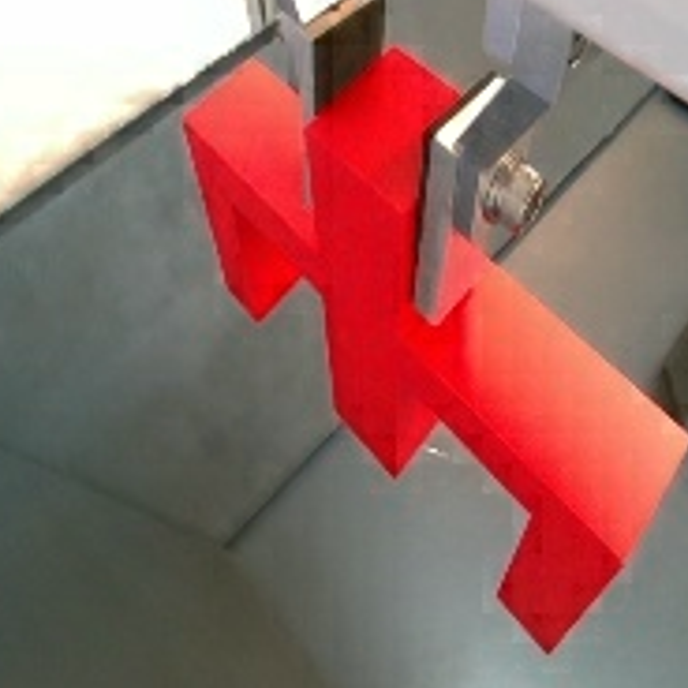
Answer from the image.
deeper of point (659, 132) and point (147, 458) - point (659, 132)
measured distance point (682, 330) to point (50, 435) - 46cm
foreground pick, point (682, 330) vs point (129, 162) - point (129, 162)
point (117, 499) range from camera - 36cm
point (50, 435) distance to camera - 35cm
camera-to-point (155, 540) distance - 35cm
